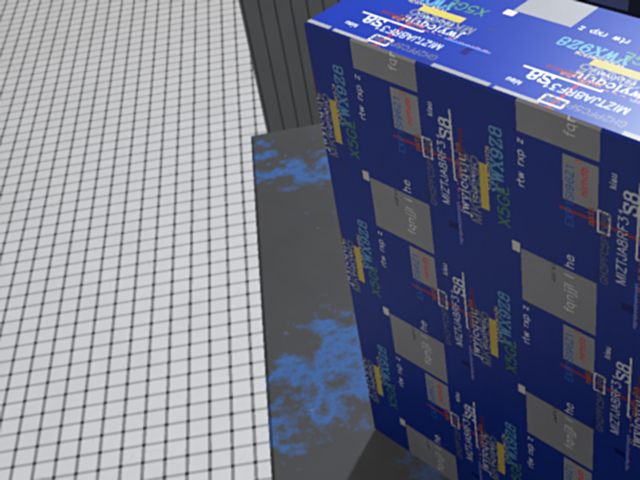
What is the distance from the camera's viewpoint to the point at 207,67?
8.249ft

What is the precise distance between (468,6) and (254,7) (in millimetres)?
642

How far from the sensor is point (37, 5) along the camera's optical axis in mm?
2938

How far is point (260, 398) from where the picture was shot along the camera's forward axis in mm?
1654

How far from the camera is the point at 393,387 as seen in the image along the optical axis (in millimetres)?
443

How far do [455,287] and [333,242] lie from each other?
22.4 centimetres

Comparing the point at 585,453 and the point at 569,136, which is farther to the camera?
the point at 585,453

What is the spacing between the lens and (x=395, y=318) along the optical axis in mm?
411

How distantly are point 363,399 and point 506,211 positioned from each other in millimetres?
193

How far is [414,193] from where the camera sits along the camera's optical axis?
0.356m

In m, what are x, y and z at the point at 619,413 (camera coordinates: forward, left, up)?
(0.338, -0.097, -0.056)

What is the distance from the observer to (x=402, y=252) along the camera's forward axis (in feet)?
1.251

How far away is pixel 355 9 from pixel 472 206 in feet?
0.254

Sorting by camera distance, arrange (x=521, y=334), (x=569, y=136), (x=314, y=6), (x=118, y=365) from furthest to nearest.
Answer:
(x=118, y=365) > (x=314, y=6) > (x=521, y=334) > (x=569, y=136)

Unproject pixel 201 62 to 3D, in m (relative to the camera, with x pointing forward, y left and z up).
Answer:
(2.538, 0.287, 0.430)

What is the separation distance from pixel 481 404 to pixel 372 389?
72 mm

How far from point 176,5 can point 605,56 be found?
2607 millimetres

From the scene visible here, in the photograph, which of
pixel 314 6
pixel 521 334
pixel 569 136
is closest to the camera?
pixel 569 136

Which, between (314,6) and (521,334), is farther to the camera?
(314,6)

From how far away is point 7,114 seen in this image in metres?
2.482

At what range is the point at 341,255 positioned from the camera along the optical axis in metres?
0.579

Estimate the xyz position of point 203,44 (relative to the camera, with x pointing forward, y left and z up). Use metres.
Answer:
(2.609, 0.290, 0.487)

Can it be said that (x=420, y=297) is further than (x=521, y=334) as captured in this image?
Yes
